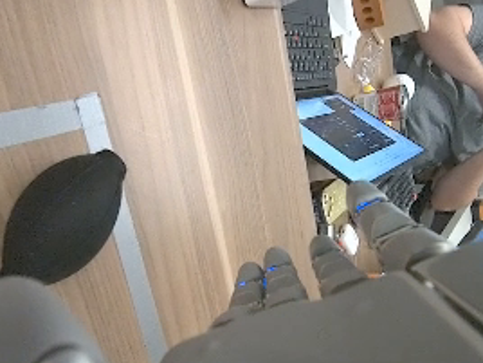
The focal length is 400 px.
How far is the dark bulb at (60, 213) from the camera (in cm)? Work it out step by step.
Real size ≈ 5.4 cm
Edges: (14, 205), (114, 223)
Size in the image = sqrt((114 - 14)^2 + (223 - 205)^2) = 102 px
Distance = focal length * real size / size in the image = 400 * 5.4 / 102 = 21.2 cm
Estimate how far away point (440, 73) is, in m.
1.232
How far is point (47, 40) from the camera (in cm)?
25.7
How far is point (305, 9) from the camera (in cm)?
71.9
